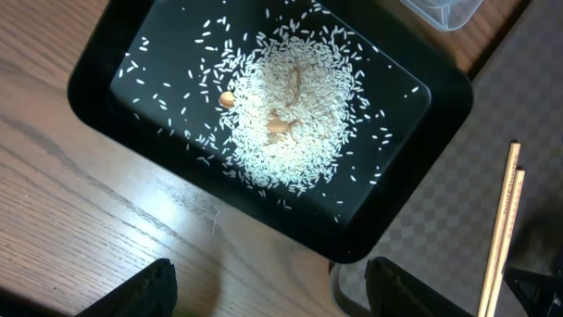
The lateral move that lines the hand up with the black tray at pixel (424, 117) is 14.6 centimetres right.
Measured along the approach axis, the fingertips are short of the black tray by 20.1 centimetres.
